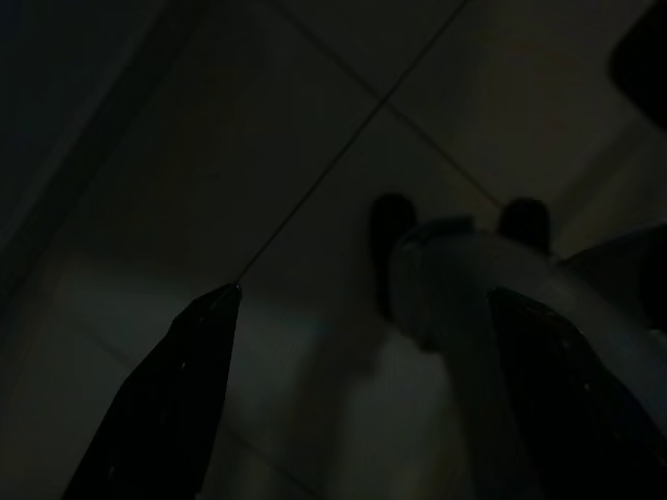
(1) Find the real distance, not the image one, between the spot at (136, 108) and the spot at (377, 114). Tell me briefly.
Solution: Best guess: 33 cm.
(2) Any idea how far the spot at (132, 111) is from the spot at (361, 71)? Tell me briefly.
Solution: Best guess: 31 cm.
(3) Work out how far the spot at (136, 108) is from the camera's viewpoint. Tell me briefly.
Solution: Depth: 56 cm.
